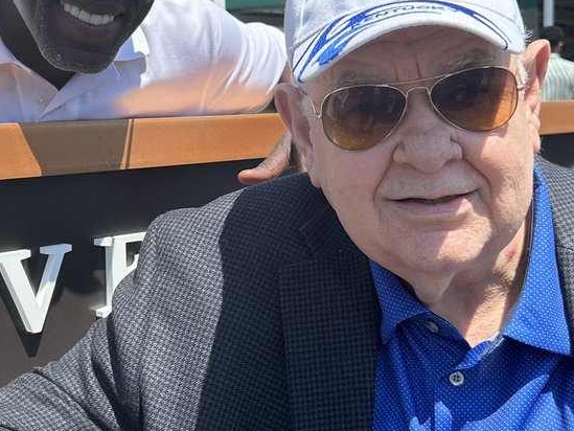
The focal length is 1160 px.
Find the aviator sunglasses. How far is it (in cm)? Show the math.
Pixel: (443, 94)
Edges: (321, 119), (522, 86)
Apparent span = √((522 - 321)² + (119 - 86)²) = 204 px
True span ≈ 14.9 cm
Distance from the camera = focal length × true span / apparent span = 1160 × 14.9 / 204 = 84.7 cm
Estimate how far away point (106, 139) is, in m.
1.25
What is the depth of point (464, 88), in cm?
84.8
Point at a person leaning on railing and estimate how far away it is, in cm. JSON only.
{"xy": [21, 16], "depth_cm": 132.7}
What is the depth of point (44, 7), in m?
1.28
